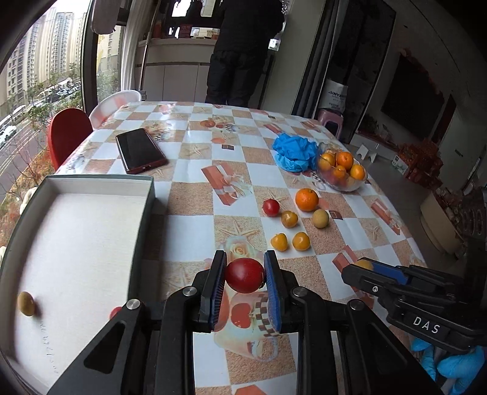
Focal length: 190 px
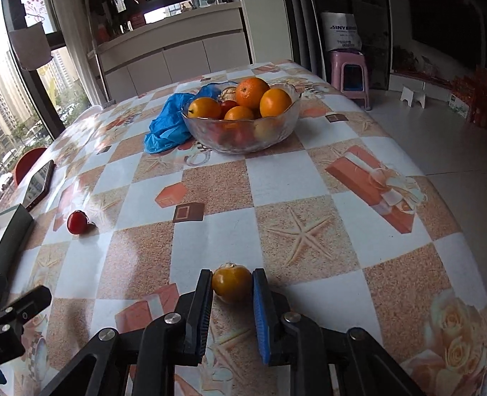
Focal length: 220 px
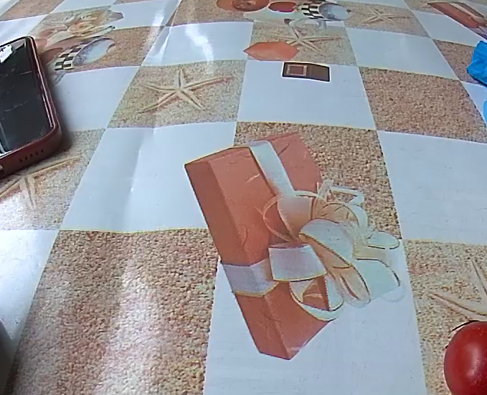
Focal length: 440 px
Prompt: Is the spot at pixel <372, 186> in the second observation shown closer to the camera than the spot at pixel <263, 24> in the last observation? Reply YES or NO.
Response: YES

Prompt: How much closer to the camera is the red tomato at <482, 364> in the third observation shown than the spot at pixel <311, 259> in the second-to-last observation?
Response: 3.4 centimeters

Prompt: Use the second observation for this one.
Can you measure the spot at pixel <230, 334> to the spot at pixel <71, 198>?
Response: 26.8 centimeters

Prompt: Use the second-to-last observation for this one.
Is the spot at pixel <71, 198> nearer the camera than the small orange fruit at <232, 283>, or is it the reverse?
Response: the small orange fruit at <232, 283>

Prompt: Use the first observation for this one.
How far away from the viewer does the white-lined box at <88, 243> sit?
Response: 16.1 centimeters

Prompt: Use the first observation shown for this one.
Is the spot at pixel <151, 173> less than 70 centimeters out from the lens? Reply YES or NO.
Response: YES

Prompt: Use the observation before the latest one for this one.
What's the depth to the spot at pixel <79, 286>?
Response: 13.3 centimeters

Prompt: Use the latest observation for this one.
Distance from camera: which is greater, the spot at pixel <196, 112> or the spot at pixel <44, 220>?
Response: the spot at pixel <196, 112>

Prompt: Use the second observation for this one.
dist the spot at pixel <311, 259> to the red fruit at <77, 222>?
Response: 20.9 centimeters

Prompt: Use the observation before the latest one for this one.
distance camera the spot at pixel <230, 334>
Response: 10.3 centimeters

